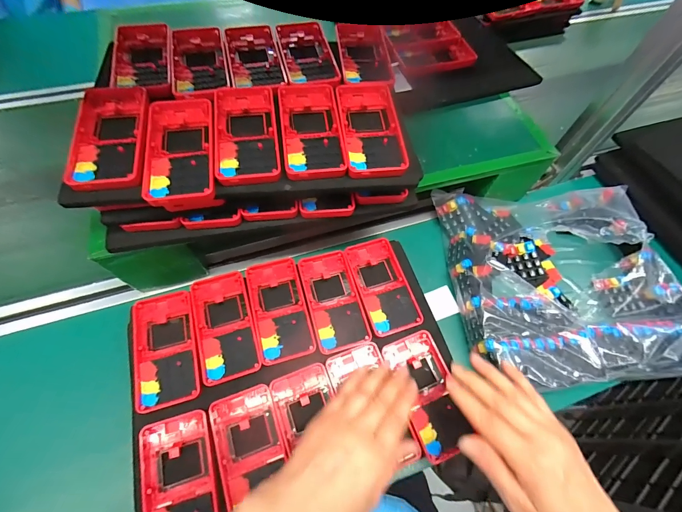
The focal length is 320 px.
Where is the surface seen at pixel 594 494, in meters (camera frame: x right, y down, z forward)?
(0.193, 0.181, 0.244)

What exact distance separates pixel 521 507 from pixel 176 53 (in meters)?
0.59

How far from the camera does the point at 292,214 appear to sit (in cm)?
35.4

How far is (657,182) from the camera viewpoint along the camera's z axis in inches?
20.05

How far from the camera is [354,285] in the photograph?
0.40m

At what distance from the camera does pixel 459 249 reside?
0.45 m

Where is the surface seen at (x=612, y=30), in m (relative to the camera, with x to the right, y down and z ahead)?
(0.683, -0.568, 0.807)

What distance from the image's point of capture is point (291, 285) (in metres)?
0.40

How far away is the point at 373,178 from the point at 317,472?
261 mm

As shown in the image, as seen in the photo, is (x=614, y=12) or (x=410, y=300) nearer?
(x=410, y=300)

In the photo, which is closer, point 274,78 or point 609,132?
point 274,78

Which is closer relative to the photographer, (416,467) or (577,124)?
(416,467)

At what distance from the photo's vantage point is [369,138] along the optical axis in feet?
1.12

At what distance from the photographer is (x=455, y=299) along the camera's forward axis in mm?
441

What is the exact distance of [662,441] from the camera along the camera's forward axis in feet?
1.94

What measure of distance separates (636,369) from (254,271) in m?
0.46

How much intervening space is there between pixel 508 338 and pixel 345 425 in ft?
0.75

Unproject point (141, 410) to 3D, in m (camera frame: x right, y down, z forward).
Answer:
(-0.198, 0.154, 0.319)

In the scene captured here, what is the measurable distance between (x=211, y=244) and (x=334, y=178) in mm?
226

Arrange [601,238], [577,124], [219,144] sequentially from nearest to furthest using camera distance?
[219,144] → [601,238] → [577,124]

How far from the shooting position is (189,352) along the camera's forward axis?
0.35m

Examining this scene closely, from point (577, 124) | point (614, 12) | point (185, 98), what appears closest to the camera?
point (185, 98)

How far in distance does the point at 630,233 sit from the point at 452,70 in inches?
13.71
